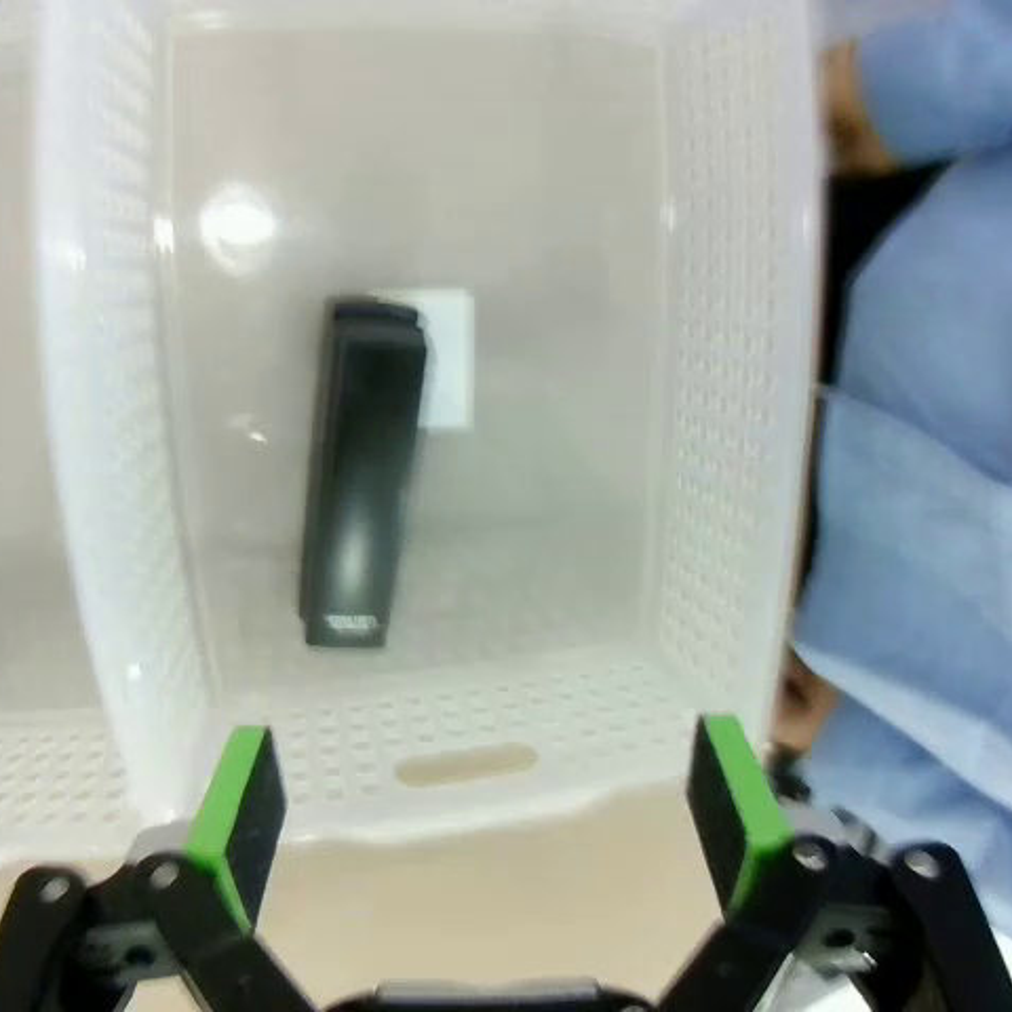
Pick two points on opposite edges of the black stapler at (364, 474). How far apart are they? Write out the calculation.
Real size: about 3.1 cm
Edge pixels: (310, 469), (411, 479)
Size in pixels = sqrt((411 - 310)^2 + (479 - 469)^2) = 101 px
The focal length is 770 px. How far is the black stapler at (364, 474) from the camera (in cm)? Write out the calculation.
Depth = focal length * real size / size in pixels = 770 * 3.1 / 101 = 23.6 cm
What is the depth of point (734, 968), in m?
0.073
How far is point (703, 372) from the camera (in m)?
0.260
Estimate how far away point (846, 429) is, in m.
0.357
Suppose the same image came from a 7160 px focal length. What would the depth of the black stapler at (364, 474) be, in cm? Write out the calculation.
Depth = focal length * real size / size in pixels = 7160 * 3.1 / 101 = 219.8 cm
